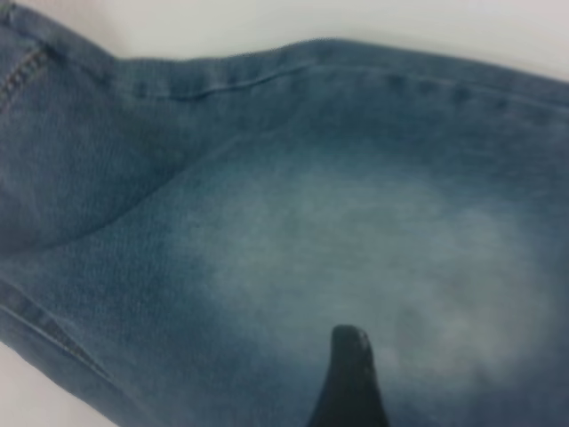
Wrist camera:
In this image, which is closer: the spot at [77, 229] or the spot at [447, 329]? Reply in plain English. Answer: The nearer one is the spot at [447, 329].
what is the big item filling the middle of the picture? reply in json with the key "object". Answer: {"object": "denim fabric"}
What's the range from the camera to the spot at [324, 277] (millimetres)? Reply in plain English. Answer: Its depth is about 248 millimeters.
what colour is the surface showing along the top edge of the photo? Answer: it's a whitish, pale grey colour.
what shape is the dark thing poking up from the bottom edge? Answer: it's narrow with a blunt tip at the top and gets wider towards the bottom.
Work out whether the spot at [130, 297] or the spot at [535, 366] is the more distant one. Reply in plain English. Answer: Looks like the spot at [130, 297].
